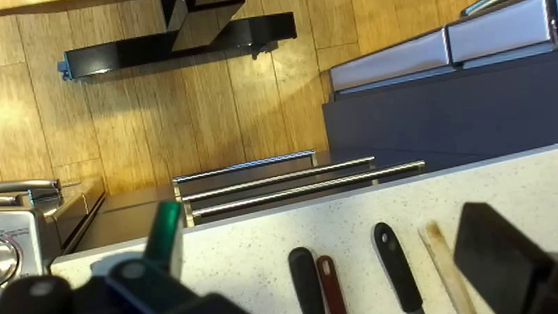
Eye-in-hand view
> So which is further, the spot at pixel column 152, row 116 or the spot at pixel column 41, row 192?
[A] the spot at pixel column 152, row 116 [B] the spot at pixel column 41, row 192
A
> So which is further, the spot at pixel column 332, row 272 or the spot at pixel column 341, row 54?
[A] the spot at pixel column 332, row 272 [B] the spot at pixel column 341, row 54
B
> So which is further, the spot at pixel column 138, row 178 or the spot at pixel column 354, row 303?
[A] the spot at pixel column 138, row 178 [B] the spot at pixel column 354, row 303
A
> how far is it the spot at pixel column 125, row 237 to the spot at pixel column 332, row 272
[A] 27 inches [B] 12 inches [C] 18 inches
B
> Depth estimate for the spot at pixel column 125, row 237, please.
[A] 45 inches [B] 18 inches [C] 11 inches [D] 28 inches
D
